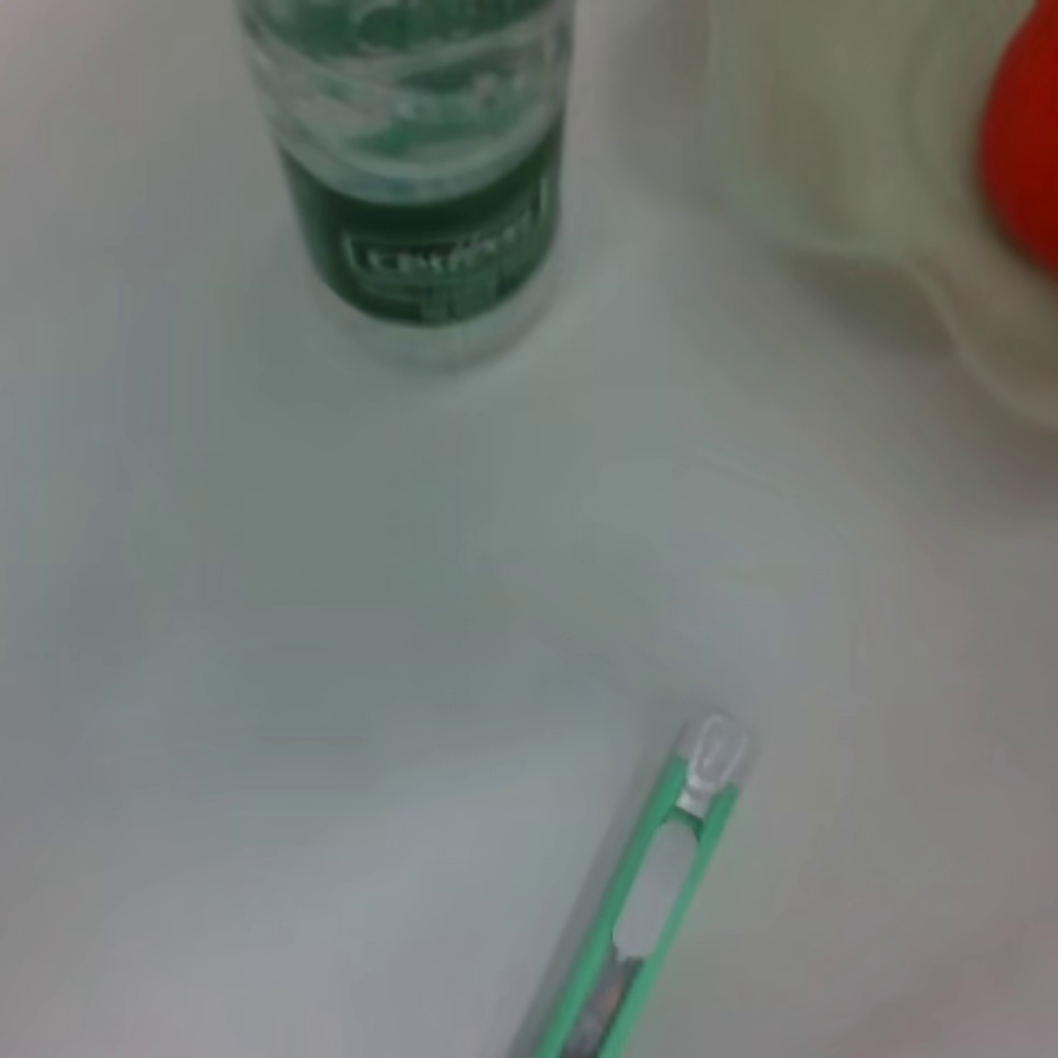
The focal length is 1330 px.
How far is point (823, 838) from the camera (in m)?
0.279
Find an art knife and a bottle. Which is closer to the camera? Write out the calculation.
Art knife: pixel (651, 904), depth ≈ 27.7 cm
Bottle: pixel (419, 179), depth ≈ 23.8 cm
Comparison: 23.8 < 27.7
Closer to the camera: bottle
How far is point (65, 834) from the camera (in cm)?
29.2
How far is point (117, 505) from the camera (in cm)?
31.5
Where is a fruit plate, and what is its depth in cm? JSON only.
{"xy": [849, 179], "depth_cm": 32.2}
